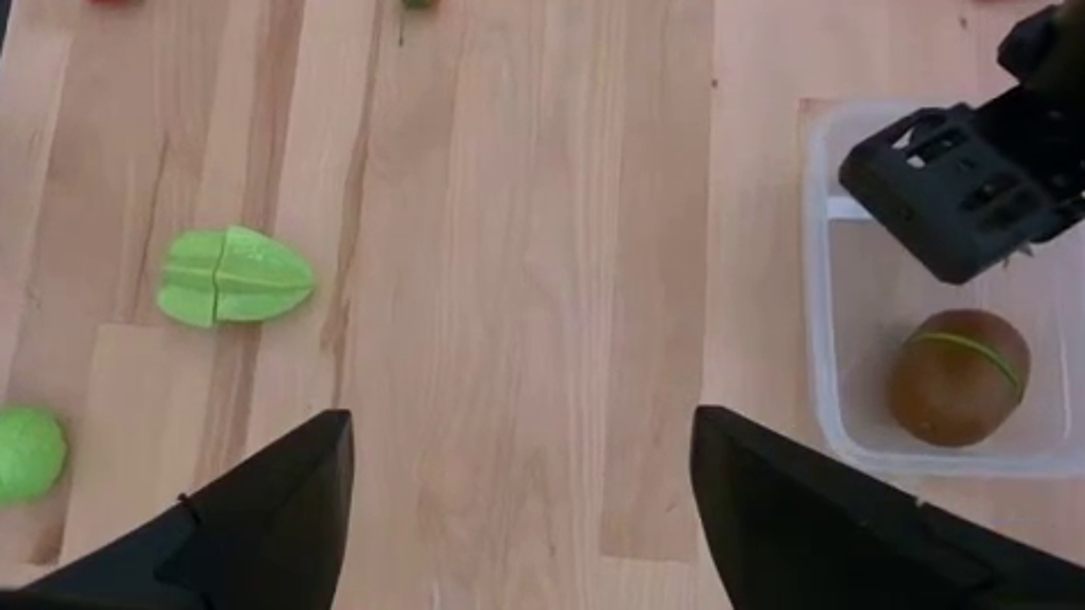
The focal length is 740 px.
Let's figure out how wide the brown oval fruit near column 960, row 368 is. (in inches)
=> Roughly 2.6 inches.
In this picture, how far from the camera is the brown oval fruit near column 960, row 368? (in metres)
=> Roughly 0.324 metres.
